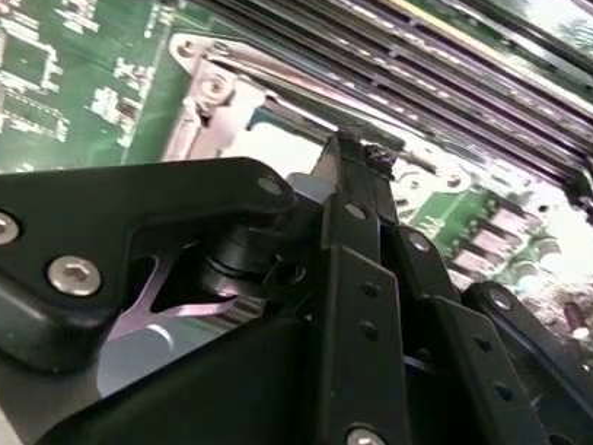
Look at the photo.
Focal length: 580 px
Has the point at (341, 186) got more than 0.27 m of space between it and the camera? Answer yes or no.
No
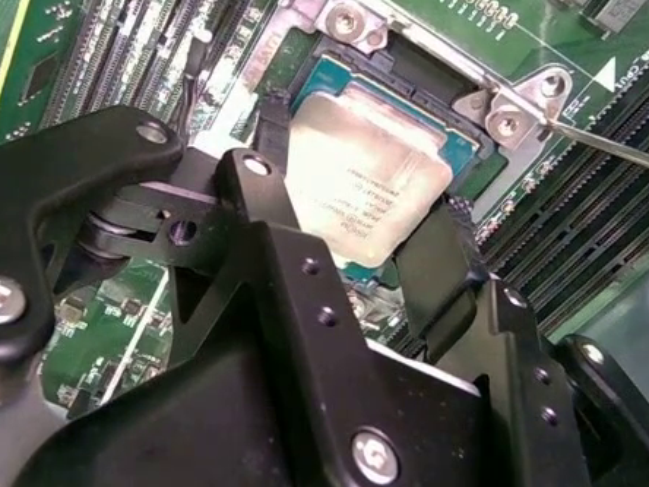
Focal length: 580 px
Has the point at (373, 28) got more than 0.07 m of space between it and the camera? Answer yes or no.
Yes
